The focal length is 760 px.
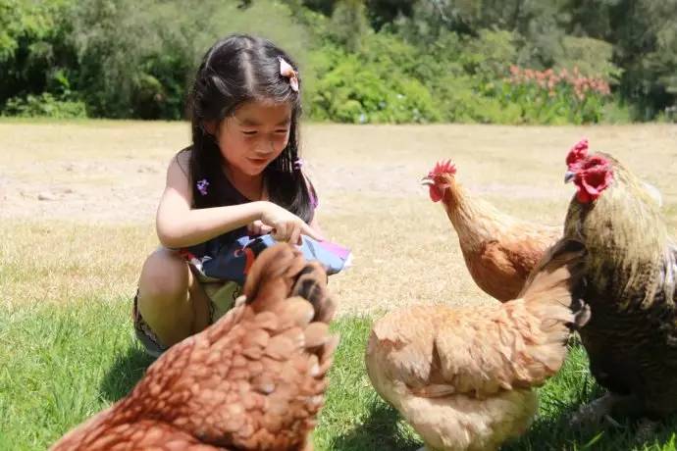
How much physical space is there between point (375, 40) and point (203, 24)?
552 cm

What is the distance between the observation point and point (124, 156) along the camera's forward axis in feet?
37.7

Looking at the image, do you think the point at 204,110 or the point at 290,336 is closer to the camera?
the point at 290,336

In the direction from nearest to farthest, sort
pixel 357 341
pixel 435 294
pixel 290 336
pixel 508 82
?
pixel 290 336, pixel 357 341, pixel 435 294, pixel 508 82

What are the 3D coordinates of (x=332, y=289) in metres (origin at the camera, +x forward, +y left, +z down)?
(5.28, 0.04, 0.45)

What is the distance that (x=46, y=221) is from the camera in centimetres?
705

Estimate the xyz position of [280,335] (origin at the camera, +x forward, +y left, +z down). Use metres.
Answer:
(2.15, 0.17, 0.31)

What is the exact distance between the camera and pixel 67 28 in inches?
651

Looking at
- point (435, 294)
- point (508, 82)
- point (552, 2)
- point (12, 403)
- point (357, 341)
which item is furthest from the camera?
point (552, 2)

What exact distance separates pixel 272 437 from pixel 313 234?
1.10 meters

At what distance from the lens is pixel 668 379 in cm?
296

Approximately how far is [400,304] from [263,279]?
2.85 meters

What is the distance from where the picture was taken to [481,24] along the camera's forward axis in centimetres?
2320

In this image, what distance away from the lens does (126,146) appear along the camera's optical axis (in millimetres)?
12578

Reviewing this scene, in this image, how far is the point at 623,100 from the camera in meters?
20.5

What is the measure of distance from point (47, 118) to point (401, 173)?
30.2 feet

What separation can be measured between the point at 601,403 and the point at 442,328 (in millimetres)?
889

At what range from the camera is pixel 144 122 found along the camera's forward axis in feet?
53.6

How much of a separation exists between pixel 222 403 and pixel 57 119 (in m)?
15.5

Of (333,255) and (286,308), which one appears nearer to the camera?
(286,308)

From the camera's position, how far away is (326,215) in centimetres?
785

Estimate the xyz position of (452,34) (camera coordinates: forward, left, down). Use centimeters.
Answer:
(2161, -326, -544)

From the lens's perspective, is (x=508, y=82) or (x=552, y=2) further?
(x=552, y=2)
